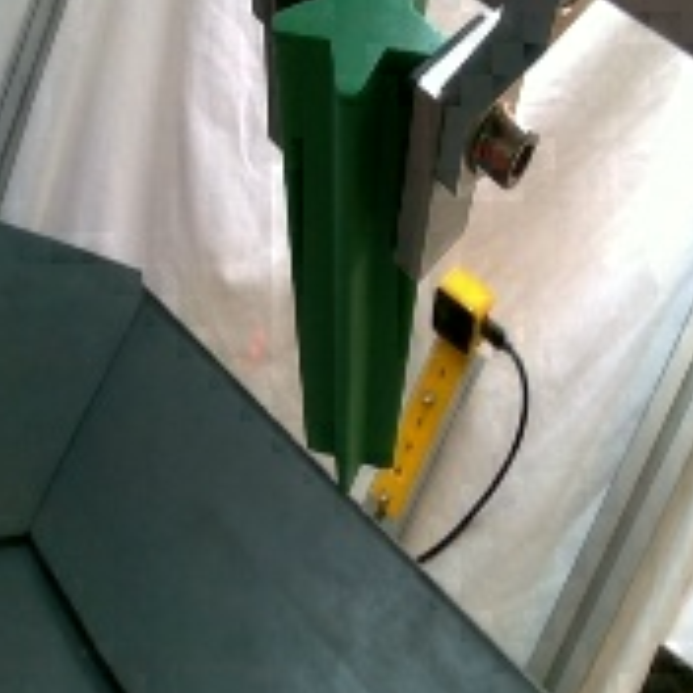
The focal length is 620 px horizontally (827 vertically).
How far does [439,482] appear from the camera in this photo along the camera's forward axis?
23.78 inches

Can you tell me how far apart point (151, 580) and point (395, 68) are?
445mm

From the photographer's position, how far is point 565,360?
55.9 centimetres

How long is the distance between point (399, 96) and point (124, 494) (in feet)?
1.570

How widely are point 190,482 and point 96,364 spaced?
14.2 centimetres

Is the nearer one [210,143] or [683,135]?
[683,135]

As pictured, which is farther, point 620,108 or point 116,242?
point 116,242

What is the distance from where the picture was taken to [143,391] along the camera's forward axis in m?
0.588

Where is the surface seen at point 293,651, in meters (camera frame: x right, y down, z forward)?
(-0.040, 0.169, 0.463)

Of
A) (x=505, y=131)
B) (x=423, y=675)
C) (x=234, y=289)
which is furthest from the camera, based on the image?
(x=234, y=289)

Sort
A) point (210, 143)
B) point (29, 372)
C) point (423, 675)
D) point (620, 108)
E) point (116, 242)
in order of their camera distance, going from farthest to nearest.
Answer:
point (116, 242) > point (210, 143) > point (620, 108) > point (29, 372) > point (423, 675)

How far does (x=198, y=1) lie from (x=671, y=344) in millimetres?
631

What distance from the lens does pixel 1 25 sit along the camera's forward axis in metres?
0.947

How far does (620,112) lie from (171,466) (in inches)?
18.77

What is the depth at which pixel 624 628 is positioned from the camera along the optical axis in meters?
0.499

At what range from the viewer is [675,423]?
49.0 centimetres

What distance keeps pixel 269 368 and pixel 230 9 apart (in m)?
0.357

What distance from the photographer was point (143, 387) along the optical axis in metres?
0.591

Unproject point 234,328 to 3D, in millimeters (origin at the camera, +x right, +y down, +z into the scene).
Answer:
(-127, -15, 694)

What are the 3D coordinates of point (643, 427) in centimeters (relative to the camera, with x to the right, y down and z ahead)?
(23.5, 4.8, 49.8)

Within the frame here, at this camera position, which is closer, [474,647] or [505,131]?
[505,131]

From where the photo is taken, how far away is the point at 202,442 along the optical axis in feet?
1.837

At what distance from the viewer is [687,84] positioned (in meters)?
0.550
